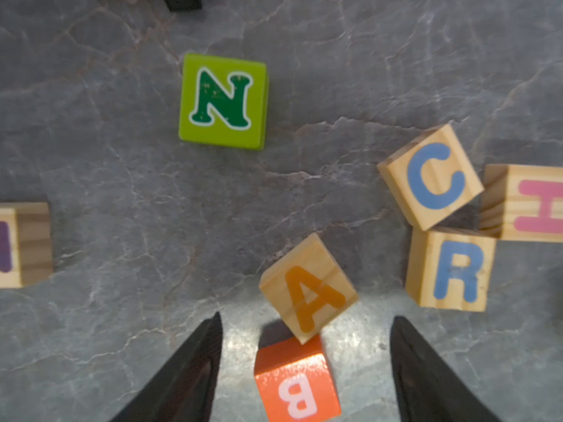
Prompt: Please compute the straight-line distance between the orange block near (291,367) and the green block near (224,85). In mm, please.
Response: About 106 mm

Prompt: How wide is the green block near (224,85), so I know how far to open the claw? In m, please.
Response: About 0.03 m

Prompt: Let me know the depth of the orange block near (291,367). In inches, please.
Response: About 4 in

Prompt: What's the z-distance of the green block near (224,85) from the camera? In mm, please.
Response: About 92 mm

